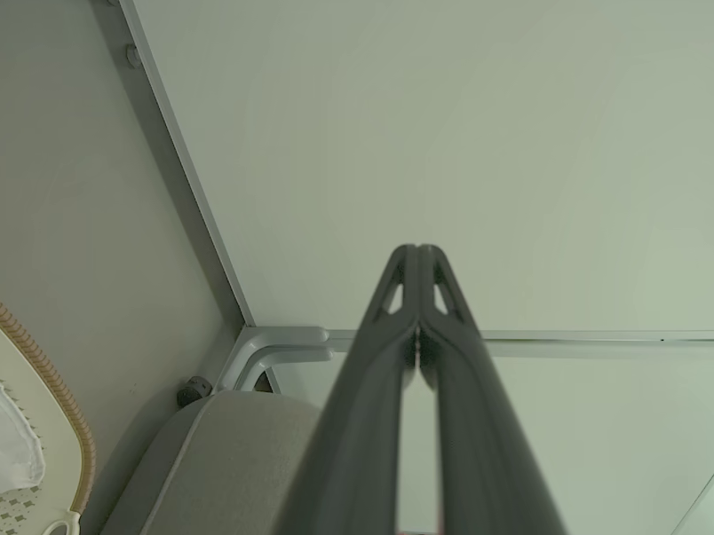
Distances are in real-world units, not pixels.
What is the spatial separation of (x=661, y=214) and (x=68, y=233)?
868 mm

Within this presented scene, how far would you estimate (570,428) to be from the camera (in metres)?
0.99

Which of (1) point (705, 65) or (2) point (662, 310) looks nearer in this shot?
(1) point (705, 65)

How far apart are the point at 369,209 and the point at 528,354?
450mm

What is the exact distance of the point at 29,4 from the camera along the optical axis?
1.734 feet

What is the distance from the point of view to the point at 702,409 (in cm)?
88.1

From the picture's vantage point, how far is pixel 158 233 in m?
0.78

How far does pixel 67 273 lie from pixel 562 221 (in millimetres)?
730

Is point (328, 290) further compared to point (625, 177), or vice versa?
point (328, 290)

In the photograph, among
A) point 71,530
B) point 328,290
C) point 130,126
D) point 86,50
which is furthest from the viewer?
point 328,290

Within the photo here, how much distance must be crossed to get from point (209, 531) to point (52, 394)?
293 millimetres

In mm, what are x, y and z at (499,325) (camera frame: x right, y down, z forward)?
(286, 115, 853)

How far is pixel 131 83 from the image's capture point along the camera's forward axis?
70.3cm

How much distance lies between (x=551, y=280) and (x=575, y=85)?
0.35 m

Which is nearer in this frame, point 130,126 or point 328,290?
point 130,126

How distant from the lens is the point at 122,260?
2.317 feet

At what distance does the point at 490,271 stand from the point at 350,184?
0.30 m

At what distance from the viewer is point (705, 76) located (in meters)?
0.50

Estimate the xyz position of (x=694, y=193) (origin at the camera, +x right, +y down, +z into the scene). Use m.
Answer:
(0.517, -0.112, 0.601)

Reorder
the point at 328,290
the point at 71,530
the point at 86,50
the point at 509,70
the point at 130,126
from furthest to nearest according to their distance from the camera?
the point at 328,290 → the point at 130,126 → the point at 86,50 → the point at 509,70 → the point at 71,530

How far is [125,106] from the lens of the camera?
696 mm

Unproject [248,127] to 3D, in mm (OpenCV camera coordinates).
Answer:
(-167, -218, 675)

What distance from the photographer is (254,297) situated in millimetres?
910
